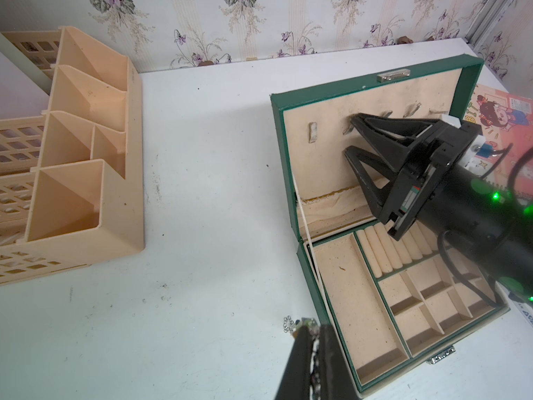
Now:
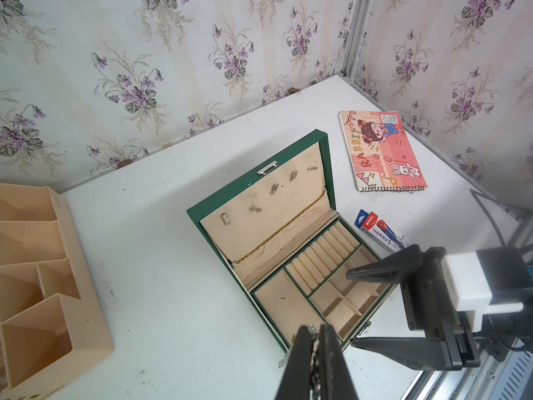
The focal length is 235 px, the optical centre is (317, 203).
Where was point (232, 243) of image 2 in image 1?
[306, 172]
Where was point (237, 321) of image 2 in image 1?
[278, 274]
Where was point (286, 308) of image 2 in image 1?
[344, 282]
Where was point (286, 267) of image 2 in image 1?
[356, 232]
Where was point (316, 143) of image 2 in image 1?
[457, 71]
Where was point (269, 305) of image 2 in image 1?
[324, 271]
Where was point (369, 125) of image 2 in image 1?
[492, 105]
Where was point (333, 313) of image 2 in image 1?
[404, 314]
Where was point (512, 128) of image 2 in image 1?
out of view
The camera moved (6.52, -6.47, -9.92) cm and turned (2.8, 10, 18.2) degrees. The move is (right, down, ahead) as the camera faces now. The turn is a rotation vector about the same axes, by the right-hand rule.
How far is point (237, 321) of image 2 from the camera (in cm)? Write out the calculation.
Match in image 1: (278, 274)
Lens distortion: small, but non-square pixels can throw off triangulation
Estimated depth: about 42.1 cm
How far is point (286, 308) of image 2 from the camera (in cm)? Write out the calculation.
Match in image 1: (344, 282)
Lens distortion: small, but non-square pixels can throw off triangulation
Estimated depth: about 39.8 cm
